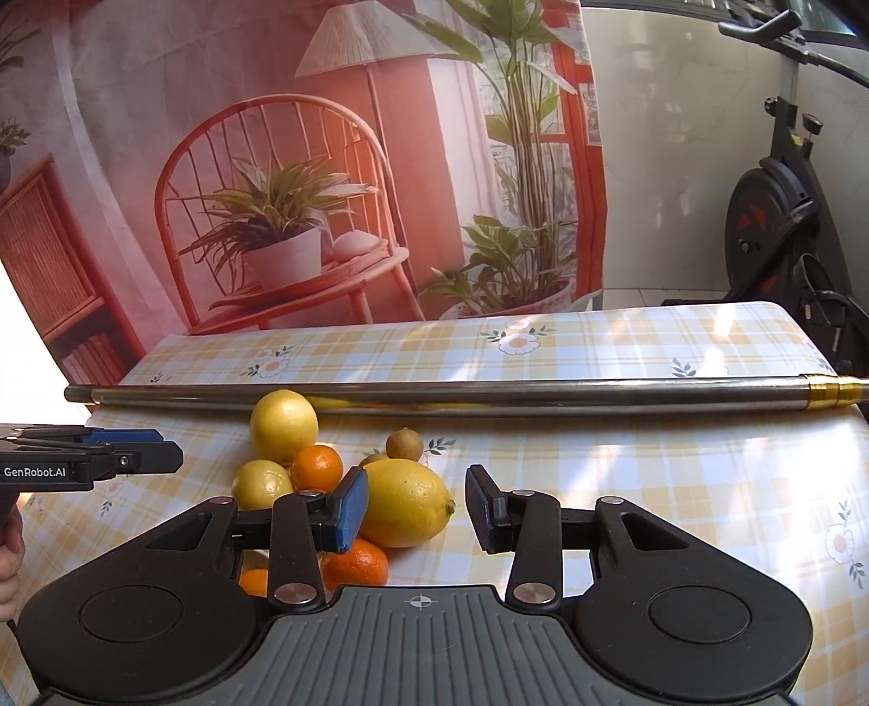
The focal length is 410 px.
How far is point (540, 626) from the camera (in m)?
0.049
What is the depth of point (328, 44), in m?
0.469
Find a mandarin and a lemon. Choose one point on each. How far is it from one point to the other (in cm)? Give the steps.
Mandarin: pixel (355, 567), depth: about 20.1 cm
Lemon: pixel (407, 511), depth: about 21.1 cm
Offset across the image: about 4.1 cm
Depth offset = 21.1 - 20.1 = 1.0 cm
Total distance = sqrt(offset across the image^2 + depth offset^2) = sqrt(4.1^2 + 1.0^2) = 4.2 cm
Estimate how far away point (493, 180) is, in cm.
70.9
